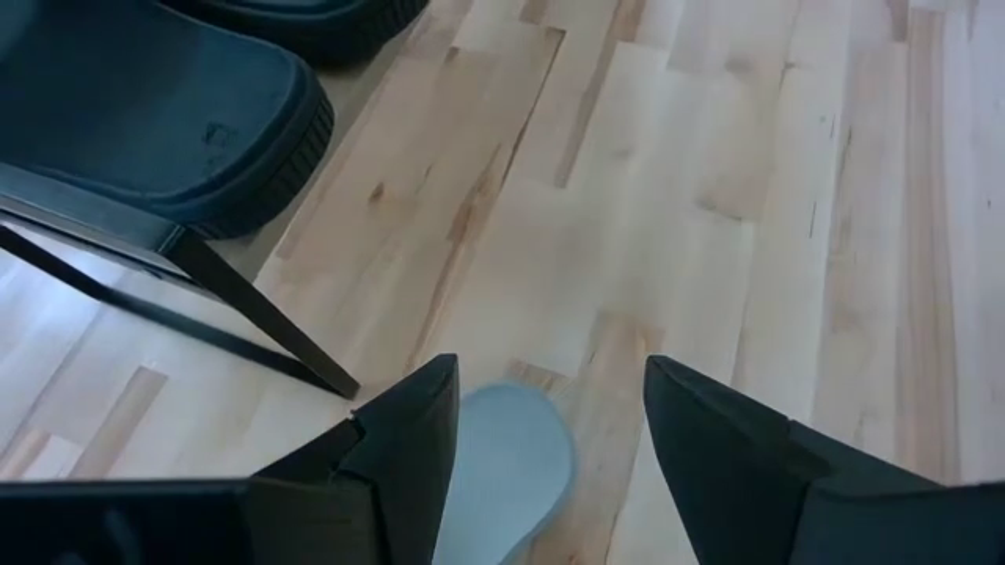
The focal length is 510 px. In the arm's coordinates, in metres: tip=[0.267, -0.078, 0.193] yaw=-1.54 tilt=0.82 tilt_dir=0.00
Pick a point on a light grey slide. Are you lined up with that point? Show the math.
Light grey slide: pixel (503, 470)
Spot straight below the gripper: (516, 472)
Offset right in the picture ≈ -0.007 m
Offset up in the picture ≈ 0.001 m
Picture right, in the arm's axes = (cos(yaw), sin(yaw)) = (cos(-1.54), sin(-1.54)) = (0.031, -1.000)
Picture up, in the arm's axes = (-sin(yaw), cos(yaw)) = (1.000, 0.031)
Move = offset right × picture right + offset up × picture up = -0.007 × (0.031, -1.000) + 0.001 × (1.000, 0.031) = (0.001, 0.007) m
Goal = tip + move = (0.267, -0.078) + (0.001, 0.007) = (0.268, -0.071) m
Length of the move = √(0.001² + 0.007²) = 0.007 m
Lined up (within 0.02 m)? 0.007 < 0.02, so yes
